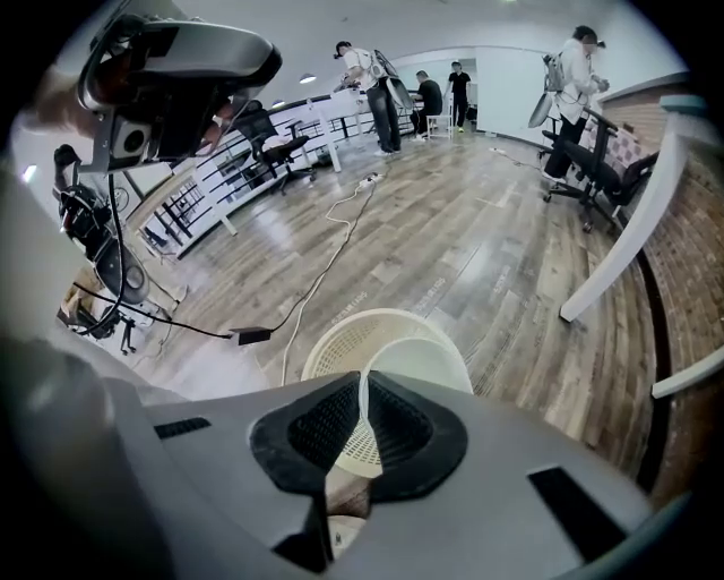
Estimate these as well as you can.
1. What depth would a depth sensor at the camera report for point (268,351)?
59.6 cm
2. Looking at this photo, what's the depth of point (384,272)?
71.8 cm
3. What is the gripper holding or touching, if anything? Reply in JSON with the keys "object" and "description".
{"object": "thin cream or white item", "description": "It appears to be pinched between the black jaws, above a cream basket with small holes."}
4. In this picture, how far from the camera is the bin seen at (327,358)?
33.3 cm
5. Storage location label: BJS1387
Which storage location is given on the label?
BJS1387
6. Is point (502,347) nearer the camera than point (257,185), or is it the reverse?
point (502,347)
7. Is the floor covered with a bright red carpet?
No, it isn't.
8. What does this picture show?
A fisheye view past a gripper's black jaws shows a room with a wood-look floor, several people, office chairs, white furniture and cables on the ground.
